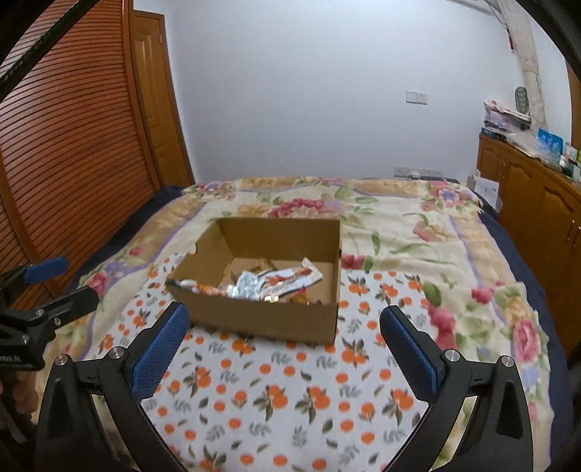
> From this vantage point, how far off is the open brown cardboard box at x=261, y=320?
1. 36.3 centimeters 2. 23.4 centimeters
1.
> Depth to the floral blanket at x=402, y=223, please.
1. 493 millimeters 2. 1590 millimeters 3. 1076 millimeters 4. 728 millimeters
4.
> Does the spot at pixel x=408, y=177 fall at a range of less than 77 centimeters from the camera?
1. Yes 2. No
2.
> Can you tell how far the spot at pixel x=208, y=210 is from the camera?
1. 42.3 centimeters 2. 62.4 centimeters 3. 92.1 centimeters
3.
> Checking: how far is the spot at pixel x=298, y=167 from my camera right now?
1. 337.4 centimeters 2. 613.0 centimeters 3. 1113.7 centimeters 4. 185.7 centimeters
4.
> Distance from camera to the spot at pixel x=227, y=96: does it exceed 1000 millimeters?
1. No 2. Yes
2.
